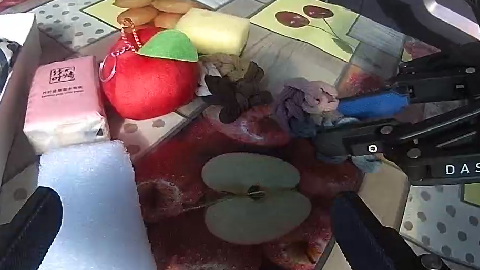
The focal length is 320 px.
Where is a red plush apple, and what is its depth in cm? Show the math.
Position in the image: (150, 79)
Edge pixels: (102, 62), (197, 86)
Size in the image = √((197 - 102)² + (86 - 62)²) = 98 px
Physical size ≈ 6.3 cm
Distance = focal length · physical size / size in the image = 320 · 6.3 / 98 = 20.6 cm
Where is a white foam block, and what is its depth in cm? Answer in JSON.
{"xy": [89, 218], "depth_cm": 13.8}
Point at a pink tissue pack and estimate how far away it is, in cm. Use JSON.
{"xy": [65, 102], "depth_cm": 18.6}
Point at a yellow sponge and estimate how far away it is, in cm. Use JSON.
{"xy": [215, 31], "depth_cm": 26.4}
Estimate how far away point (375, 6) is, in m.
0.559
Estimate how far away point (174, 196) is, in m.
0.172
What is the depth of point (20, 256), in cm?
7.4
